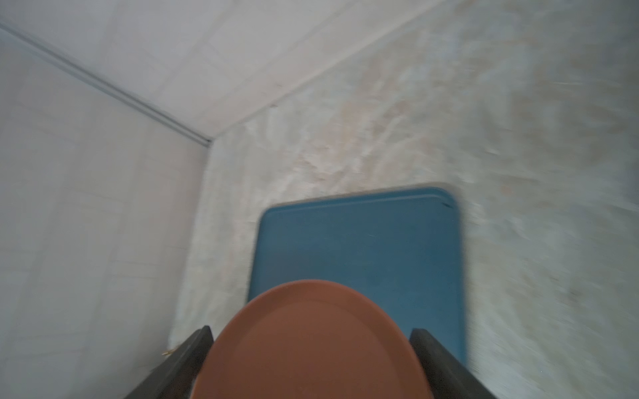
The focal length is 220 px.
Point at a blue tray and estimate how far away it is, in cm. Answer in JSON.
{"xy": [380, 243], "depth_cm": 33.5}
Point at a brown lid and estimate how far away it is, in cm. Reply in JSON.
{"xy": [360, 358], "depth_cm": 7.7}
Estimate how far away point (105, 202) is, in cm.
62.2
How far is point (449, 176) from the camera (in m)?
0.303
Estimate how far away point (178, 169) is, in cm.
76.8
